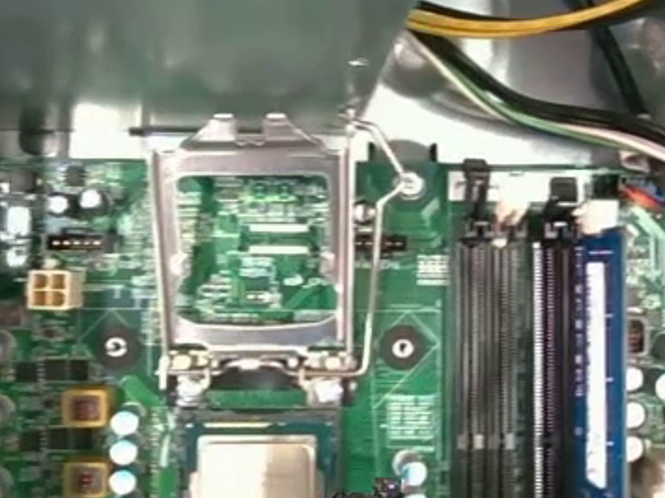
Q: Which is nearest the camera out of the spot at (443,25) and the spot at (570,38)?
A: The spot at (443,25)
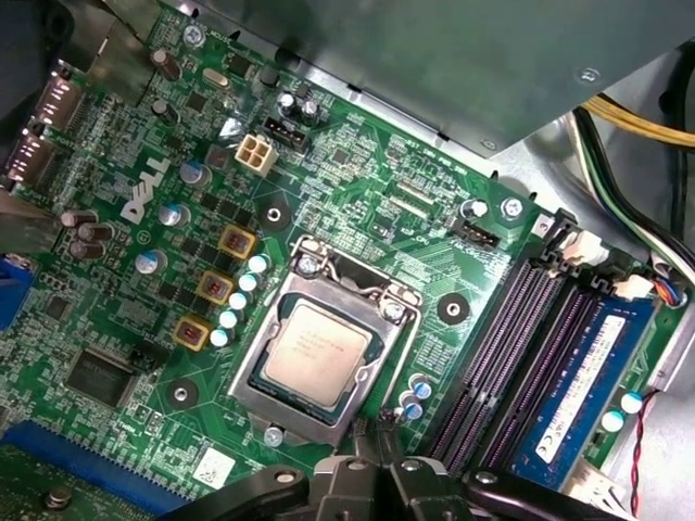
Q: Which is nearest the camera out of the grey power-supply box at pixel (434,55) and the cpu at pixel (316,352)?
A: The grey power-supply box
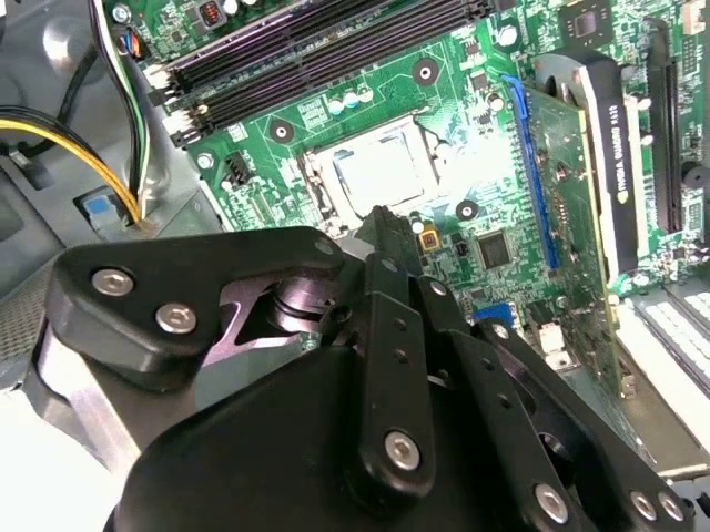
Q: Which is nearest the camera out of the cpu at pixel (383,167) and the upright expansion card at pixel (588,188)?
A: The upright expansion card
